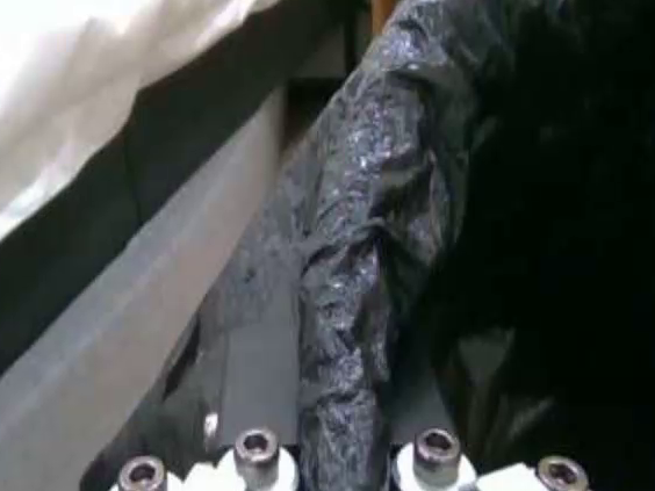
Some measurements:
Operator: Check if pixel (x=280, y=56) is closer to camera than pixel (x=120, y=0). Format: JSON
Robot: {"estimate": false}
Operator: Check if pixel (x=302, y=229) is closer to camera than pixel (x=447, y=27). Format: JSON
Robot: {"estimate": true}
Operator: Check if pixel (x=0, y=327) is closer to camera than pixel (x=511, y=79). Format: JSON
Robot: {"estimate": false}
Operator: Please give distance of pixel (x=120, y=0) from pixel (x=302, y=229). In inches, please. Format: JSON
Robot: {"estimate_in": 13.4}
Operator: For this image, determine the depth of pixel (x=6, y=188). In inches, please. Format: JSON
Robot: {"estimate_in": 14.2}
Operator: How far would I have to move to get from pixel (x=511, y=79) to pixel (x=6, y=188) in a straight line? In inches, please. Format: JSON
Robot: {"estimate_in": 12.6}
